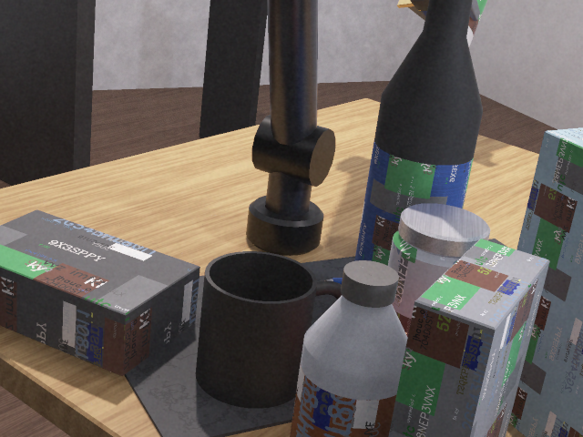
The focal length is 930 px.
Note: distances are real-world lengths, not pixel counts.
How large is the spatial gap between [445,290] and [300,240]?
16.01 inches

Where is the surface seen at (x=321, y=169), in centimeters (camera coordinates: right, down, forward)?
(2.7, -4.4, 84.5)

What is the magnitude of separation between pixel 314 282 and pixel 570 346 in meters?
0.171

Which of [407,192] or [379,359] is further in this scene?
[407,192]

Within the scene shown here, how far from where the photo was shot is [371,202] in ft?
2.326

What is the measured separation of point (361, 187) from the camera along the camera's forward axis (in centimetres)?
104.5

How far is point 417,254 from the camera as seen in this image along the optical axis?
630 mm

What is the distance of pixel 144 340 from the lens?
0.657 meters

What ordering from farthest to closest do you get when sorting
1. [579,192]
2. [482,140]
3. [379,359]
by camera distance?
[482,140], [579,192], [379,359]

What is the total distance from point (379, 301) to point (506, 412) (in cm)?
10.2

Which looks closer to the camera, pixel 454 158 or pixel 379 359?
pixel 379 359

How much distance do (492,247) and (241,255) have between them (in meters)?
0.211

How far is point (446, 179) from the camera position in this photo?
680 mm

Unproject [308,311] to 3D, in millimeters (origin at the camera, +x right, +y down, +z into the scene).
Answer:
(11, 62, 621)

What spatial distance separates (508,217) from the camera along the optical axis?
1.014m

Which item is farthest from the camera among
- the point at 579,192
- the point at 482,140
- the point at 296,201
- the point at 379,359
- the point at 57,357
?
the point at 482,140

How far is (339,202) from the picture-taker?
3.264 feet

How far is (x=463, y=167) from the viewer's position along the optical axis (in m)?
0.684

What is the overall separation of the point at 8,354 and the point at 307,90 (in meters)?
0.327

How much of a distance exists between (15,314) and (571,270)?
38.9 cm

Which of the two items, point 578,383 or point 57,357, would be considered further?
point 57,357

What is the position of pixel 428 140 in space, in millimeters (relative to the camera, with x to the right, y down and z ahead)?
(98, -56, 666)

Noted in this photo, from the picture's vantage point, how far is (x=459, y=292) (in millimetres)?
451
